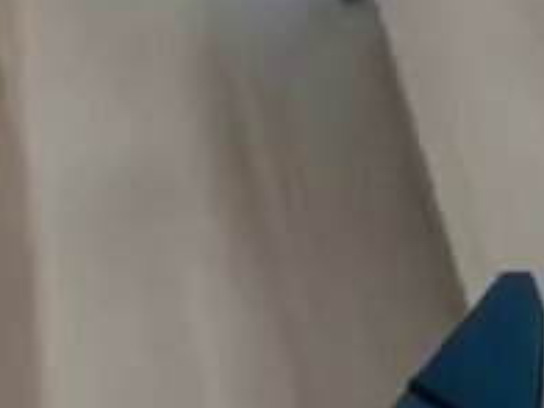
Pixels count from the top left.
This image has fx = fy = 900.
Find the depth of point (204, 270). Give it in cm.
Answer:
30.0
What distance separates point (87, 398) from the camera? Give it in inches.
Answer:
11.2
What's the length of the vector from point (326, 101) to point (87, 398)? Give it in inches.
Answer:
5.0
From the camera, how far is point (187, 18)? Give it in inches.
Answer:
13.6
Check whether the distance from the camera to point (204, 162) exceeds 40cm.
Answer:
nope
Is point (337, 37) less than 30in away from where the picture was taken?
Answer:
yep
